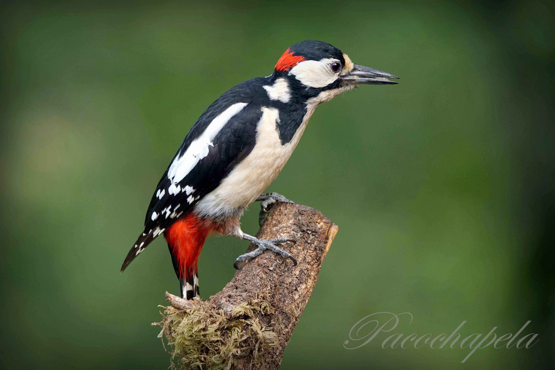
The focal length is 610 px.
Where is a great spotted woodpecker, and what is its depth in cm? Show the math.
Location: (243, 154)
Endpoints: (123, 269), (334, 48)
Size in pixels = √((334 - 123)² + (269 - 48)²) = 306 px
Actual size ≈ 17.6 cm
Depth = focal length × actual size / size in pixels = 610 × 17.6 / 306 = 35.1 cm
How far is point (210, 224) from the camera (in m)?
0.358
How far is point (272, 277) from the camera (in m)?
0.314
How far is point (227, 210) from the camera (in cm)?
35.2
